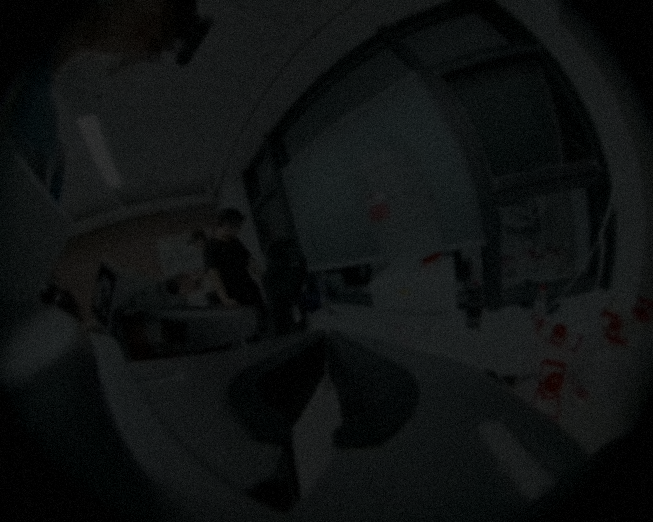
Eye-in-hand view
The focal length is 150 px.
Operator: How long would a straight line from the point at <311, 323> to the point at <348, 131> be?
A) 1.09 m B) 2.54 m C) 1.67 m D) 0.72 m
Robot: C
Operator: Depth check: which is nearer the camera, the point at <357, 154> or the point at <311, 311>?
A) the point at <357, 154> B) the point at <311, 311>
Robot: A
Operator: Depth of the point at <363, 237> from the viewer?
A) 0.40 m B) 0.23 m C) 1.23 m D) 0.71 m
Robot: C
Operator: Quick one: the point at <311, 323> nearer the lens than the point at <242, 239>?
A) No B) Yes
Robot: B
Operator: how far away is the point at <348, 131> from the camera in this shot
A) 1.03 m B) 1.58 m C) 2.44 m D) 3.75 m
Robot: A
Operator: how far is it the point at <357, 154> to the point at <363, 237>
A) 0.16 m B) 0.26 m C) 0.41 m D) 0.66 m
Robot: D
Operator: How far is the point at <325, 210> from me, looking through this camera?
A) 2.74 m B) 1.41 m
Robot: B
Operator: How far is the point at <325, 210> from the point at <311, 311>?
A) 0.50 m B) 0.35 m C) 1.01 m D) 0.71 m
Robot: C
